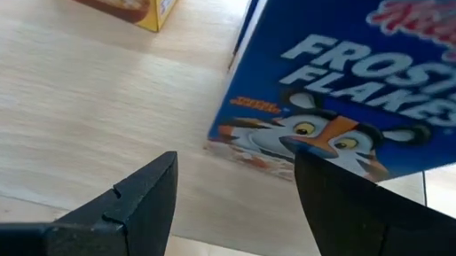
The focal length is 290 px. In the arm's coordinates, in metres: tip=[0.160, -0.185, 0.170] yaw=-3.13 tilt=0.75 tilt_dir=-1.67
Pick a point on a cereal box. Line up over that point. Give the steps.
Cereal box: pixel (360, 89)
Where the gripper would land: (225, 178)
Error right in the image ≈ 0.020 m
Error up in the image ≈ 0.007 m
Image right, in the arm's axes = (cos(yaw), sin(yaw)) = (cos(-3.13), sin(-3.13)) = (-1.000, -0.012)
Image up, in the arm's axes = (-sin(yaw), cos(yaw)) = (0.012, -1.000)
Move = error right * image right + error up * image up = 0.020 * (-1.000, -0.012) + 0.007 * (0.012, -1.000) = (-0.020, -0.007) m
Target = tip + move = (0.160, -0.185) + (-0.020, -0.007) = (0.140, -0.192) m
Length of the move = sqrt((-0.020)^2 + (-0.007)^2) = 0.021 m
Lined up before the move (within 0.02 m)? 0.021 >= 0.02, so no
